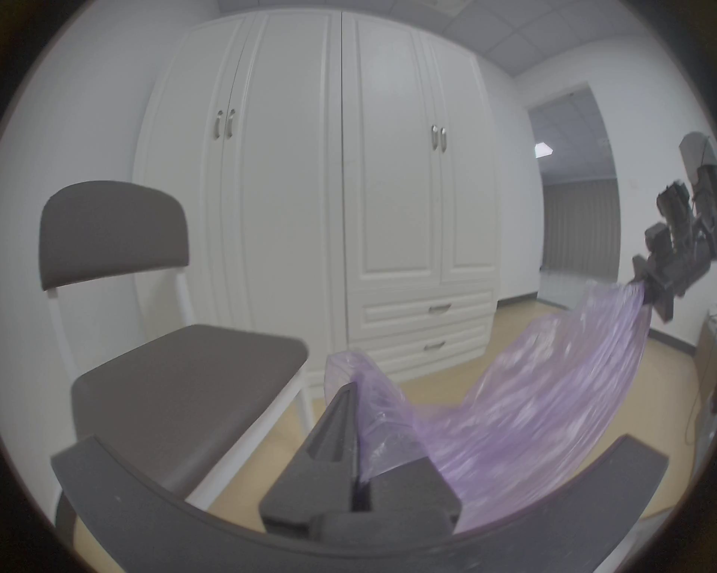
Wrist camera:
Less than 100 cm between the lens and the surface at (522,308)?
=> No.
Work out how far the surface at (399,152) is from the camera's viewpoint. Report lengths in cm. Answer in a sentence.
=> It's 60.9 cm away.
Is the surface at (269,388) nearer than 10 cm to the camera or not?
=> No.
